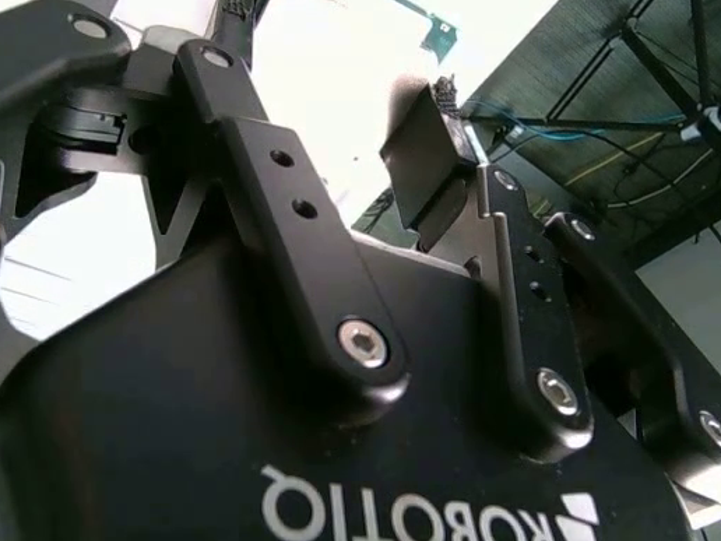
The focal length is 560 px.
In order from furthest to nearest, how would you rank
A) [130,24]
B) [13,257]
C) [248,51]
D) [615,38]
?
[615,38] → [13,257] → [130,24] → [248,51]

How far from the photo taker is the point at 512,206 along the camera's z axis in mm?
122

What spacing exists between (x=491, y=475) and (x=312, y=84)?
111 millimetres

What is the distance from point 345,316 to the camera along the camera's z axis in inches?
2.88

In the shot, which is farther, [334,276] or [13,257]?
[13,257]

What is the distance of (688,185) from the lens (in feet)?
5.02

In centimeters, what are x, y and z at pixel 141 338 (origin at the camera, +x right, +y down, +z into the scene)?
(-2.7, 0.8, 6.7)

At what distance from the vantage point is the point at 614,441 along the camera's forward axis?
0.304 feet

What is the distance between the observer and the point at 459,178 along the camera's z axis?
0.455ft

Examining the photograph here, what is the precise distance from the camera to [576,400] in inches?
3.29

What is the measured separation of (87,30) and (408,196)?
0.09 metres

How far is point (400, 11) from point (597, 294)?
0.09 meters

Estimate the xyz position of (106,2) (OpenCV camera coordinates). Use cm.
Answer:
(-12.8, -13.5, 27.0)

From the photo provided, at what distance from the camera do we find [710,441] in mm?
94

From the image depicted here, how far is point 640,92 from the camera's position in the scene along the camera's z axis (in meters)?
1.30

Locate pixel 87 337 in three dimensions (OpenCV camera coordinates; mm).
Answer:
(-33, 8, 64)

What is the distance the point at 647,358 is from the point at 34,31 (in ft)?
0.42

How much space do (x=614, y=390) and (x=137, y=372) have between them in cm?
9.1

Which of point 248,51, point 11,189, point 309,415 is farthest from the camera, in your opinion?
point 248,51

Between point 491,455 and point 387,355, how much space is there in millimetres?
22

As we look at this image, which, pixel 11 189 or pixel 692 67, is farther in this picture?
pixel 692 67

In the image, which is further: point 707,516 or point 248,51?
point 248,51

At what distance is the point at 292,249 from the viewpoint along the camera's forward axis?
0.255 ft
